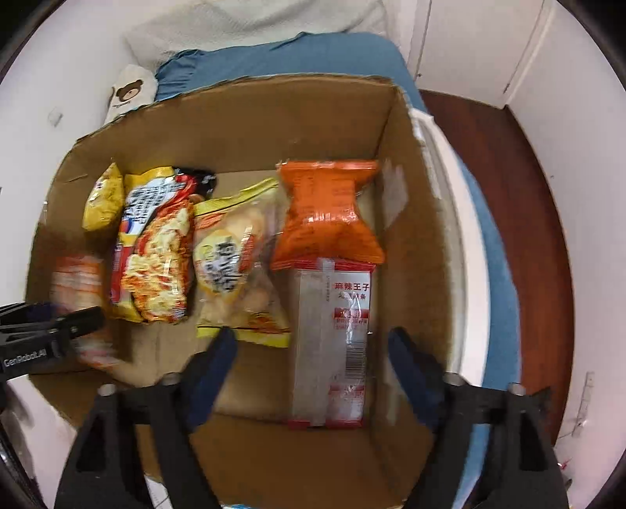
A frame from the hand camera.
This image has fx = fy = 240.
> Report the depth value at point (382,408). Give it in inches. Number only.
5.7
> Answer this for the image: the red-and-white strip packet @ (333,345) closer to the camera than point (320,468)?
no
> Which is the far one, point (229,186) or point (346,347)?
point (229,186)
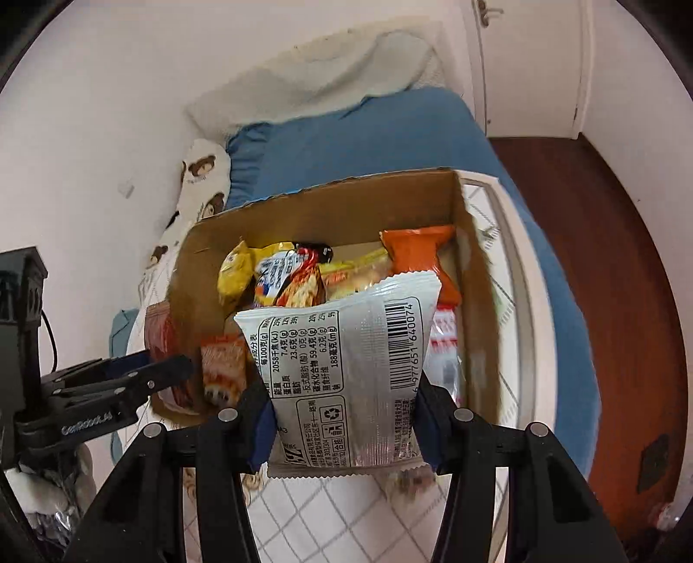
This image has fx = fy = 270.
> Report the depth value at point (239,392). Give it in inches. Number only.
10.9
> Answer this for the image: point (442,173) closer to the camera than the silver packet @ (346,364)?
no
> Which is the far one, point (212,135) or point (272,194)?
point (212,135)
